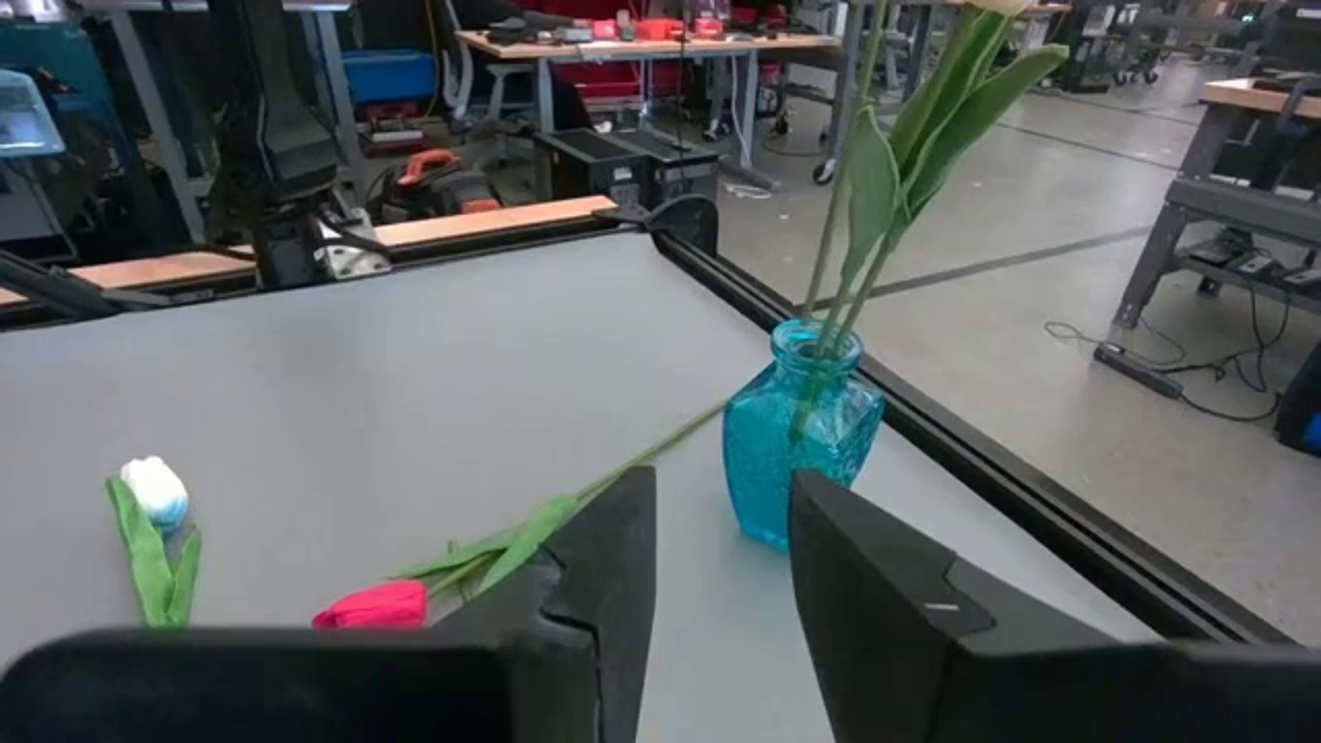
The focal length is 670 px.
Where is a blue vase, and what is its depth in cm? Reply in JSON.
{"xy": [772, 450], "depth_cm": 33.9}
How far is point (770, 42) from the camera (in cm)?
311.5
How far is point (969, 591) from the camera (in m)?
0.07
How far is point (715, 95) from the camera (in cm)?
376.2
